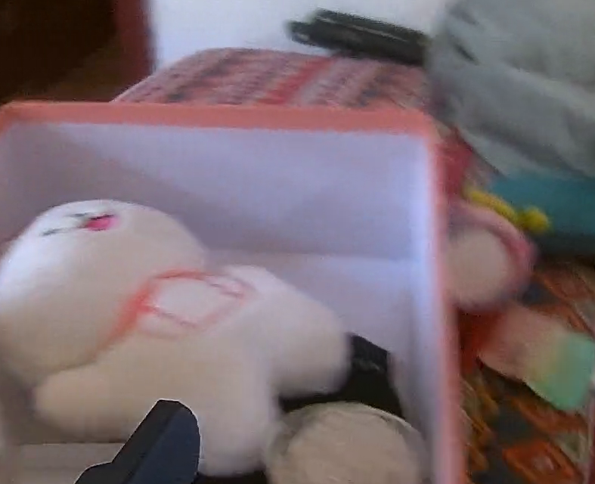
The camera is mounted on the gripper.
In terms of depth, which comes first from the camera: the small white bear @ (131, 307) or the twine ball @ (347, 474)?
The twine ball is nearer.
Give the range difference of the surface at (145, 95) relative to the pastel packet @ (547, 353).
It's 0.298 metres deeper.
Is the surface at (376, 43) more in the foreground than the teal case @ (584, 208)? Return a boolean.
False
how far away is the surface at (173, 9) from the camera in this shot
Estimated at 0.849 metres.
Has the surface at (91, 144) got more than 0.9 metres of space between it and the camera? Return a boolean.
False
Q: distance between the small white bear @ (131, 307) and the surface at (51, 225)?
Close to 0.075 metres.
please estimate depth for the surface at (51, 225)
It's about 0.295 metres away.
